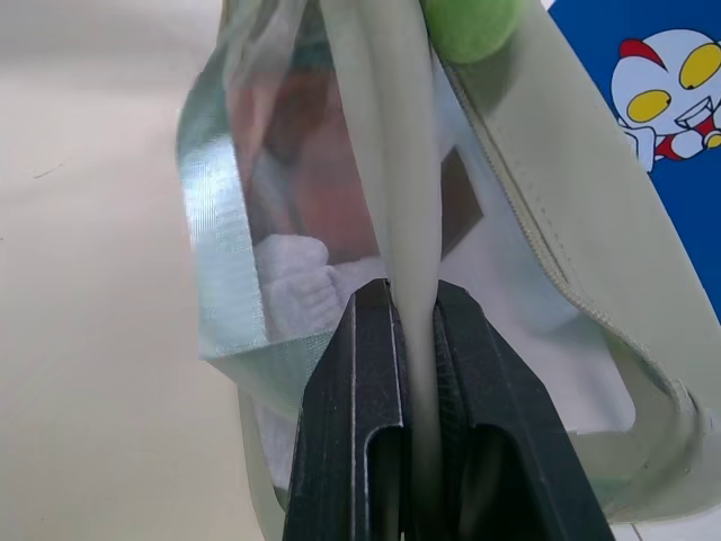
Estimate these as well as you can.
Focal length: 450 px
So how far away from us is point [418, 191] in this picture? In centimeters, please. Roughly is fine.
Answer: 8 centimeters.
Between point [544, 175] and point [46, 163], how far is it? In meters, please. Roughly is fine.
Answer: 0.20 meters.
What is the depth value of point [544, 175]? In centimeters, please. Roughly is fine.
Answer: 11 centimeters.
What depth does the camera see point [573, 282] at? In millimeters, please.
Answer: 100 millimeters.
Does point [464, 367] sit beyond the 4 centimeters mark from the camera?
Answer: Yes.
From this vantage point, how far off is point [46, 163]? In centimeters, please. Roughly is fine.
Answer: 19 centimeters.
